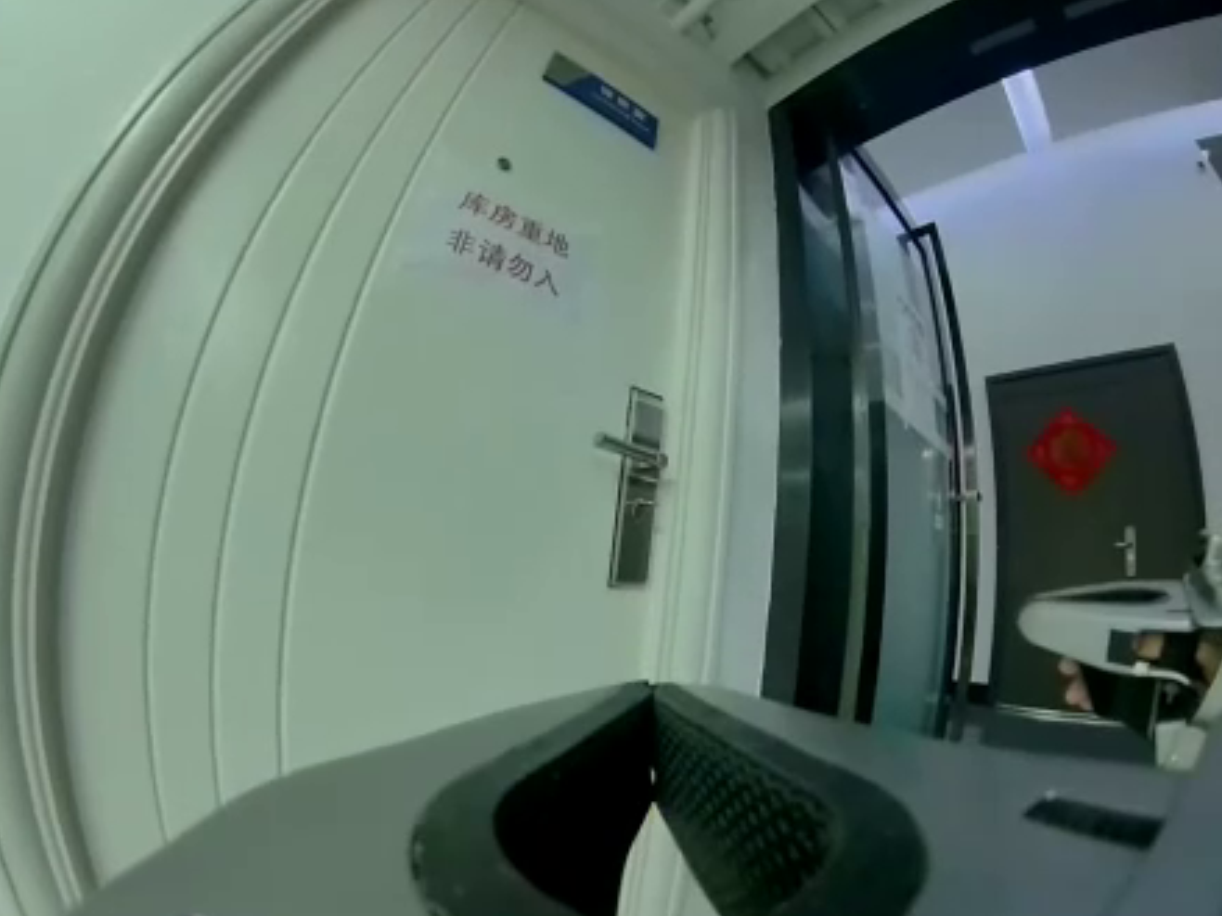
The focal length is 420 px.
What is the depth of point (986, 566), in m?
2.950
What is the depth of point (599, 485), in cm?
67.0
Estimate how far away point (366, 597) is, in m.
0.438
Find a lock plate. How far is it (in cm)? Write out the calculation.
Position in the image: (636, 485)
Edges: (629, 396), (638, 585)
Apparent span = √((638 − 629)² + (585 − 396)²) = 189 px
Physical span ≈ 32.7 cm
Distance from the camera = focal length × physical span ÷ apparent span = 420 × 32.7 ÷ 189 = 72.7 cm
